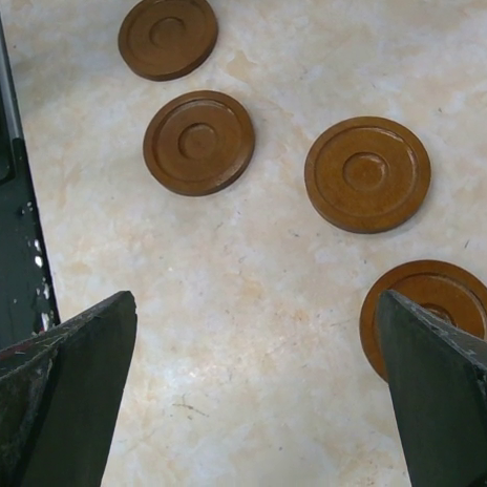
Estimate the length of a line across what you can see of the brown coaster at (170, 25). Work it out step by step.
True span ≈ 10.7 cm
Edge pixels: (123, 58), (213, 12)
Span in the image = sqrt((213 - 123)^2 + (58 - 12)^2) = 101 px
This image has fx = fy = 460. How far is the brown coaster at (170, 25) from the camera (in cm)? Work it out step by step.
Distance from the camera = focal length * true span / span in the image = 460 * 10.7 / 101 = 48.7 cm
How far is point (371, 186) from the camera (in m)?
0.399
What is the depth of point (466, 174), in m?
0.396
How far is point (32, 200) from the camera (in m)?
0.460
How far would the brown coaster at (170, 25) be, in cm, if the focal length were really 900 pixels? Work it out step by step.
Distance from the camera = focal length * true span / span in the image = 900 * 10.7 / 101 = 95.3 cm
